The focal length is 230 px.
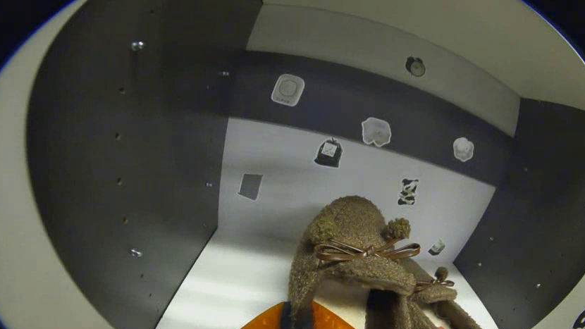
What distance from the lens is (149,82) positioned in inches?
4.79

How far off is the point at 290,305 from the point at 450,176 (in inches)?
13.75

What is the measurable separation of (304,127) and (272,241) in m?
0.21

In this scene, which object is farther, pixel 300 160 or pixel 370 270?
pixel 300 160

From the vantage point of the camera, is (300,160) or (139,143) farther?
(300,160)

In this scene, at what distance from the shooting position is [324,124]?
0.30 m

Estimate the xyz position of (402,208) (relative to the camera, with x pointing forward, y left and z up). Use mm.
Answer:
(333, -181, -77)

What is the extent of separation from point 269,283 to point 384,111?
31.7 cm

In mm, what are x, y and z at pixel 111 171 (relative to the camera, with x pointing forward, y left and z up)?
(106, 110, 1)

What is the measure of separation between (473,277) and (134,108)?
0.58m

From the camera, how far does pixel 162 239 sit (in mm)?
179

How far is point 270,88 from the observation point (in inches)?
11.58

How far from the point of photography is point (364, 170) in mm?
321

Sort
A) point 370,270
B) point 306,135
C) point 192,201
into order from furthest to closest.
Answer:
point 306,135, point 192,201, point 370,270

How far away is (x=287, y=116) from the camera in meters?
0.30

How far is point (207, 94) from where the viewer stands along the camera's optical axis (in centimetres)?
22.1

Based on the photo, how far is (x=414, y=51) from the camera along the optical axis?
0.27 m

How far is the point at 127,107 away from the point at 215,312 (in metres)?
0.25

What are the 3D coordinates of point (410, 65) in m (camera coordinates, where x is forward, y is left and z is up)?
(0.273, -0.170, 0.176)

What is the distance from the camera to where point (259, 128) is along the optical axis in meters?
0.31

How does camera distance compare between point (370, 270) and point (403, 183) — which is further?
point (403, 183)

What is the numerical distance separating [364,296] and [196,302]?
0.652 feet

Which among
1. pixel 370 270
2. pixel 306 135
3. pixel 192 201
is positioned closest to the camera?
pixel 370 270
